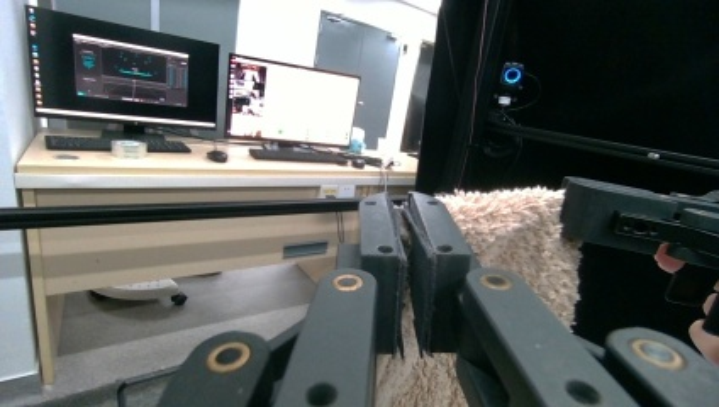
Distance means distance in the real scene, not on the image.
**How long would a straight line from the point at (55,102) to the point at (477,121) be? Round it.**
5 ft.

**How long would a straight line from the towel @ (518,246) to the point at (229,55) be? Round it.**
5 ft.

